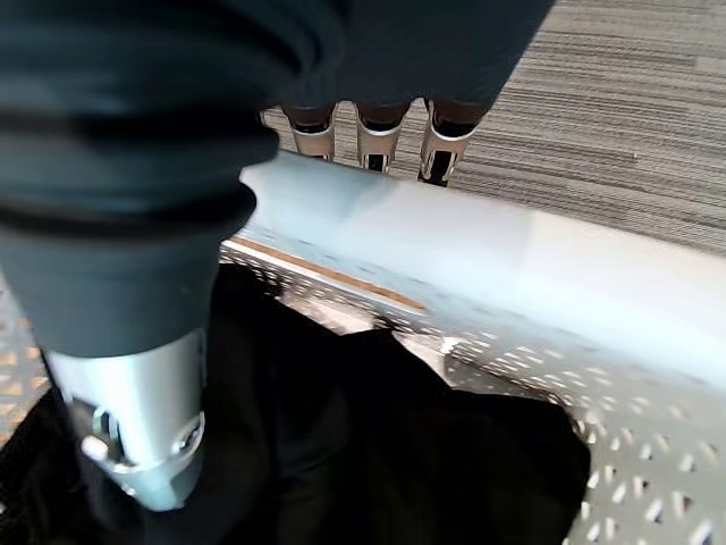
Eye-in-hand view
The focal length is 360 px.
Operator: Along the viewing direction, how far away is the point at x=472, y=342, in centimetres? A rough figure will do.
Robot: That's 13 centimetres.
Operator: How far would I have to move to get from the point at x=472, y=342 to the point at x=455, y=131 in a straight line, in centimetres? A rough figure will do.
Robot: Around 7 centimetres, point to point.
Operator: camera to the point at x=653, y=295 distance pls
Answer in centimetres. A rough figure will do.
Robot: Approximately 7 centimetres.
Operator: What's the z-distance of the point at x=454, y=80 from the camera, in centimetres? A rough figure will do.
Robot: Its depth is about 8 centimetres.
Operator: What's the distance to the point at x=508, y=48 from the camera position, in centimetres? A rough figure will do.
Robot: Close to 7 centimetres.
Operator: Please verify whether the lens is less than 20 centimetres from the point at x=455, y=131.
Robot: Yep
